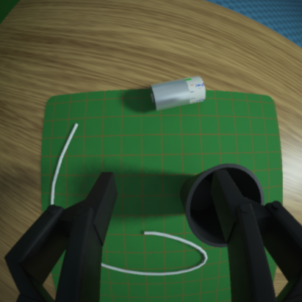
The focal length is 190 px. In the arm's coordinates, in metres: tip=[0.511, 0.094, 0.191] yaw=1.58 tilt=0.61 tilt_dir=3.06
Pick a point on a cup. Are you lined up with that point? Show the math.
Cup: pixel (206, 202)
Where the gripper would land if it went straight down: (157, 177)
Offset right in the picture ~ 0.059 m
Offset up in the picture ~ -0.033 m
Picture right, in the arm's axes = (cos(yaw), sin(yaw)) = (cos(1.58), sin(1.58)) = (-0.009, 1.000)
Picture up, in the arm's axes = (-sin(yaw), cos(yaw)) = (-1.000, -0.009)
Move = offset right * picture right + offset up * picture up = 0.059 * (-0.009, 1.000) + (-0.033) * (-1.000, -0.009) = (0.032, 0.059) m
New position = tip + move = (0.511, 0.094) + (0.032, 0.059) = (0.543, 0.153) m
Length of the move = sqrt(0.032**2 + 0.059**2) = 0.067 m
Lined up (within 0.02 m)? 0.067 >= 0.02, so no
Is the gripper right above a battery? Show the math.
Battery: pixel (177, 93)
Where the gripper would land if it went straight down: (157, 177)
Offset right in the picture ~ 0.023 m
Offset up in the picture ~ 0.094 m
Picture right, in the arm's axes = (cos(yaw), sin(yaw)) = (cos(1.58), sin(1.58)) = (-0.009, 1.000)
Picture up, in the arm's axes = (-sin(yaw), cos(yaw)) = (-1.000, -0.009)
Move = offset right * picture right + offset up * picture up = 0.023 * (-0.009, 1.000) + 0.094 * (-1.000, -0.009) = (-0.094, 0.022) m
New position = tip + move = (0.511, 0.094) + (-0.094, 0.022) = (0.417, 0.116) m
Length of the move = sqrt((-0.094)**2 + 0.022**2) = 0.097 m
Lined up (within 0.02 m)? 0.097 >= 0.02, so no
